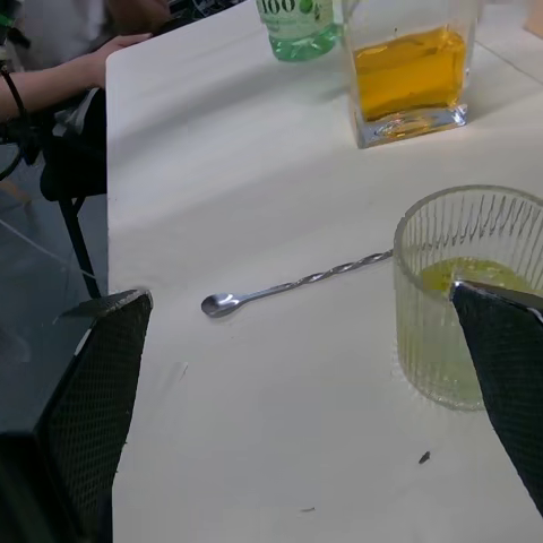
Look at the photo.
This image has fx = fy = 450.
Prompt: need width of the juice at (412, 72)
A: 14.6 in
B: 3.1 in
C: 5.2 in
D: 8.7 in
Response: B: 3.1 in

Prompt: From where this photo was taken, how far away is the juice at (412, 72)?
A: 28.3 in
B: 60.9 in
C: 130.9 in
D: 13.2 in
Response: D: 13.2 in

